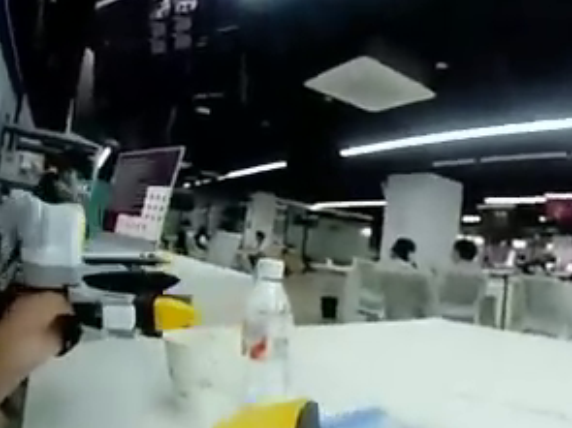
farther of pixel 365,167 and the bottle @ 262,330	pixel 365,167
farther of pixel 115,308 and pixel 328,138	pixel 328,138
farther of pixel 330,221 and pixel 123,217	pixel 330,221
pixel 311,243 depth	5.43 m
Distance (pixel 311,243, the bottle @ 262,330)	4.99 m
